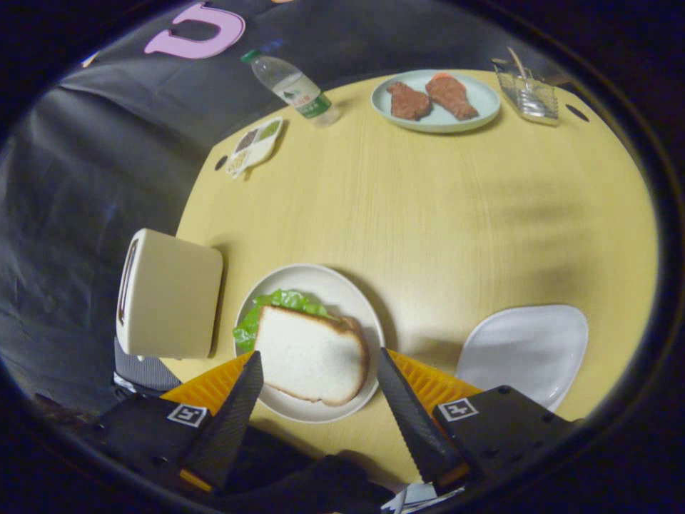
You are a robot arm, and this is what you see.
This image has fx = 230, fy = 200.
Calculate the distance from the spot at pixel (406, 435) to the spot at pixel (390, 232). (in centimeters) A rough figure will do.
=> 22 centimeters
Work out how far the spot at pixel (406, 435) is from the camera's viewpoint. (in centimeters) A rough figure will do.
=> 7 centimeters
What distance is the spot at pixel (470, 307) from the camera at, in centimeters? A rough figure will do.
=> 19 centimeters
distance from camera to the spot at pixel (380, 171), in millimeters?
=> 286 millimeters
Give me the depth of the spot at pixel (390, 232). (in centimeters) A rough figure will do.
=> 26 centimeters
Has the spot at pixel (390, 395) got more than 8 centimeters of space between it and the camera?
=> Yes
